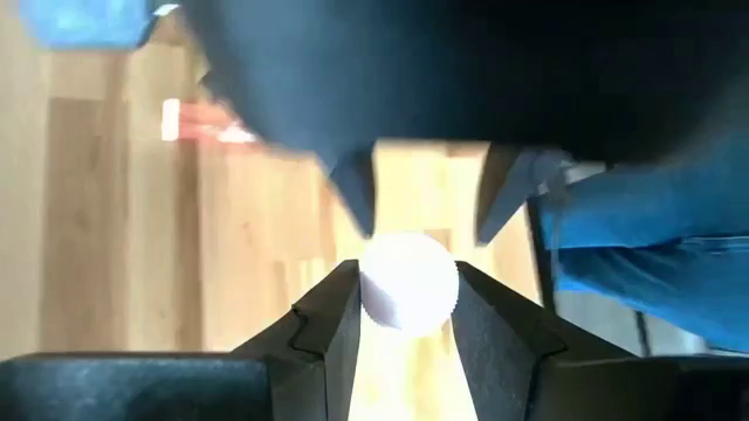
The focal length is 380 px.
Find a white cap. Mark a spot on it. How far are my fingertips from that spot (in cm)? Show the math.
Where the fingertips would meet: pixel (412, 279), depth ≈ 11.0 cm
White cap: pixel (410, 278), depth ≈ 9.3 cm
Forward = object depth - fingertip depth = 9.3 - 11.0 = -1.7 cm
Right of the fingertips ≈ -0.2 cm
Down from the fingertips ≈ -0.3 cm
Total distance = √(forward² + right² + down²) = √((-1.7)² + (-0.2)² + (-0.3)²) = 1.7 cm
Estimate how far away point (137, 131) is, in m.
0.259
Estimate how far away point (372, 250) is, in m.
0.097
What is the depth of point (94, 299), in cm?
23.2
